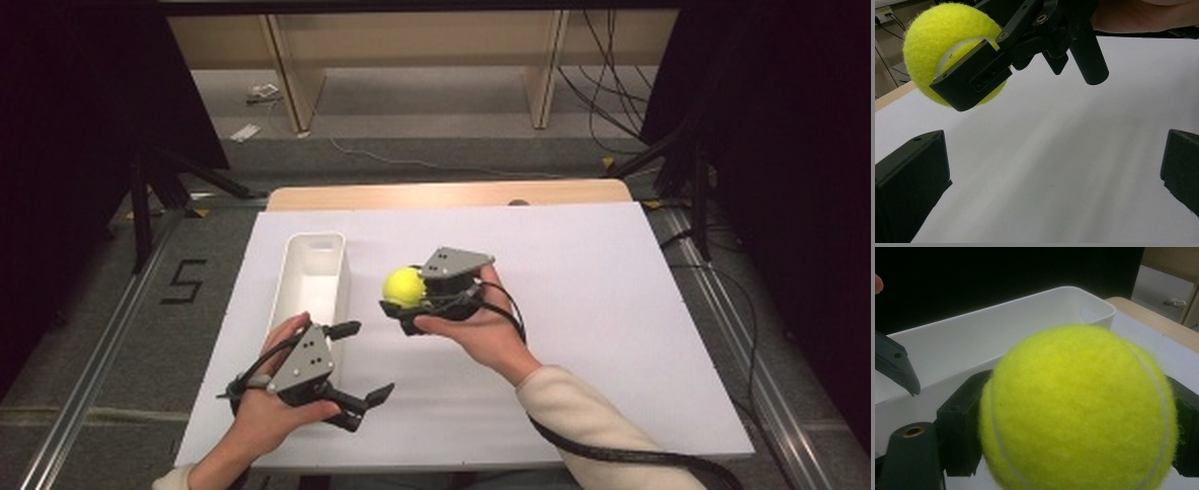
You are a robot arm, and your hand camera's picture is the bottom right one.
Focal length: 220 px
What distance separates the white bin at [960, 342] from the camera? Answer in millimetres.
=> About 265 mm
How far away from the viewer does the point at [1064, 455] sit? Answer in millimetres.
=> About 47 mm
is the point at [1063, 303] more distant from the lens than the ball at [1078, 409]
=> Yes
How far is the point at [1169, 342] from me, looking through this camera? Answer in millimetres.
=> About 364 mm
